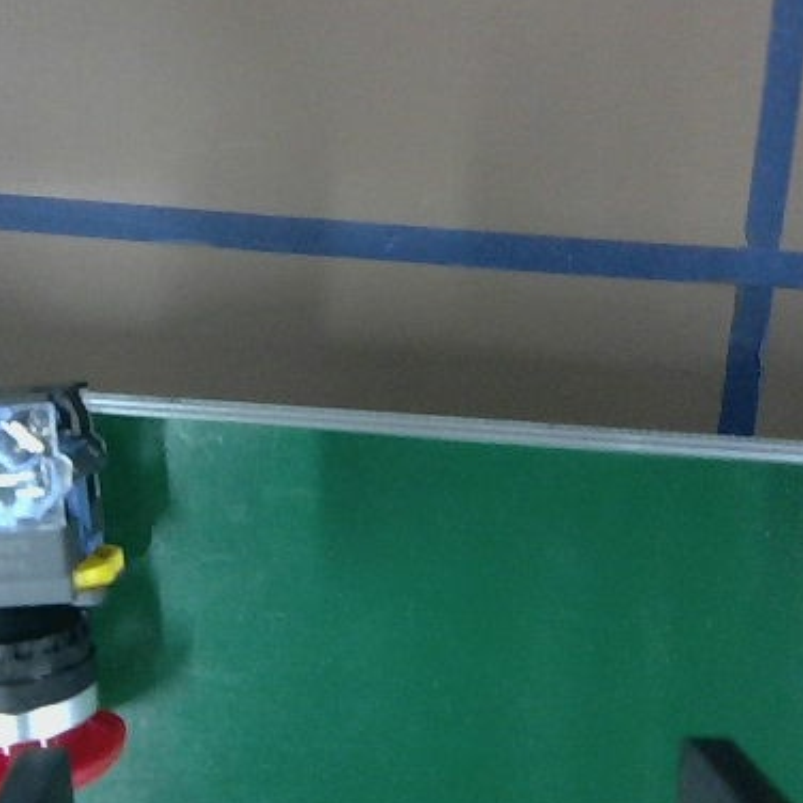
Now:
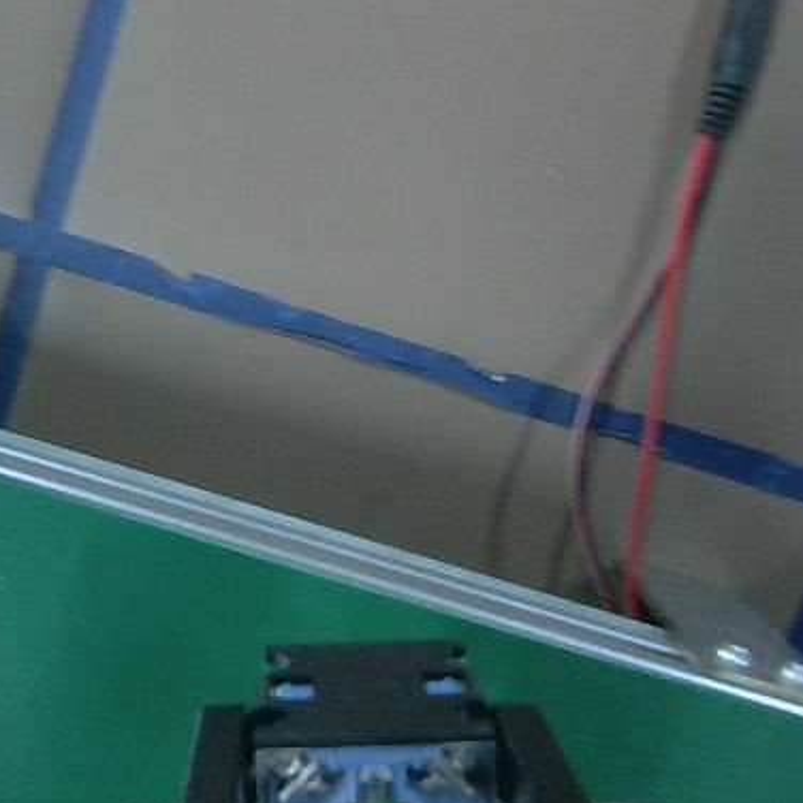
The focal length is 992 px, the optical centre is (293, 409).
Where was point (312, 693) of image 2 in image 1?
moved
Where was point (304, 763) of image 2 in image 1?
moved
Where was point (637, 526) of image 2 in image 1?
out of view
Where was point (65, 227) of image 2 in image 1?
[781, 247]
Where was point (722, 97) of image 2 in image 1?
out of view
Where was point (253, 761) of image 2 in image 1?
on the gripper
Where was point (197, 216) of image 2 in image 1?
out of view
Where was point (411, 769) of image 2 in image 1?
moved
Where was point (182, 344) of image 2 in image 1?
out of view
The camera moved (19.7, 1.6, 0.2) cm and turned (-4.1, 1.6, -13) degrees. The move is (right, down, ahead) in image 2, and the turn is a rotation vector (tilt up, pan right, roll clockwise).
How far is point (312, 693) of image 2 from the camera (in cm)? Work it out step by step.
In image 1: it moved, so can't triangulate
Depth by eye: about 15.4 cm
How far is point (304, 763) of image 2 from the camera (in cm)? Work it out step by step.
In image 1: it moved, so can't triangulate
Depth by eye: about 14.1 cm
